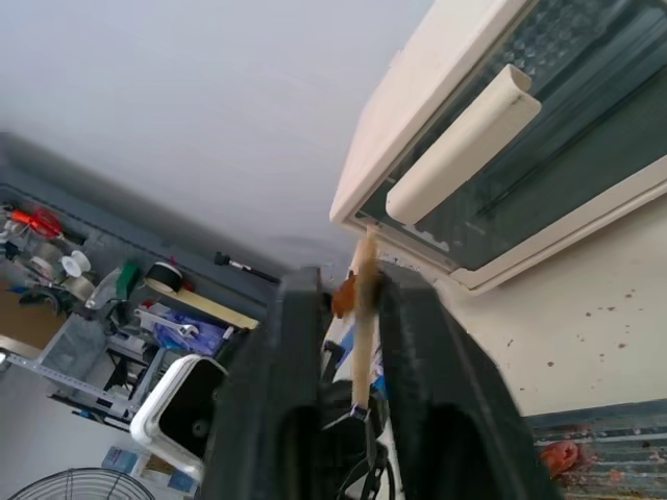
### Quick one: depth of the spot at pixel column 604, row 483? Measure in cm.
Looks like 23.6 centimeters.

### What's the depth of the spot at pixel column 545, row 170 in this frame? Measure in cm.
Maybe 30.7 centimeters.

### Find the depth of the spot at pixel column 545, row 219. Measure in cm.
Estimated at 32.4 centimeters.

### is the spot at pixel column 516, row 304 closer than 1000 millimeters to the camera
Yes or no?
Yes.

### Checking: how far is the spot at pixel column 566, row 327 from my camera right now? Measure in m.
That's 0.321 meters.

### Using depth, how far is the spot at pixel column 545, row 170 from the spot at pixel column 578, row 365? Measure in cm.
~14.4 centimeters

